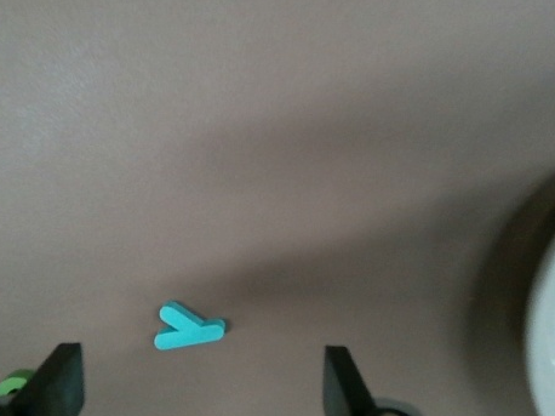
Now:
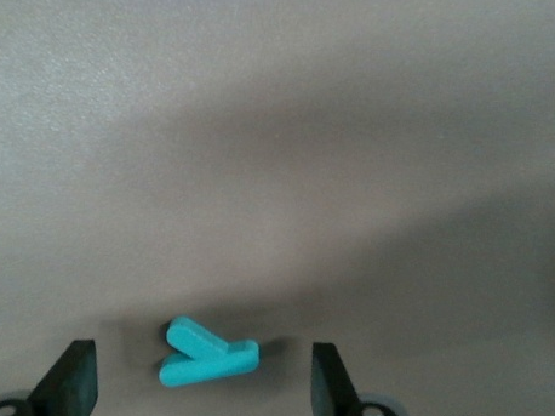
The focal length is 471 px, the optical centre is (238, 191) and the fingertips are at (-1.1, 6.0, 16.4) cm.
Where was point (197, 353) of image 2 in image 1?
[181, 327]
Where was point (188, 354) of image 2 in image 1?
[174, 327]
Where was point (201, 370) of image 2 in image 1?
[183, 338]
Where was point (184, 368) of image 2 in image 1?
[171, 336]
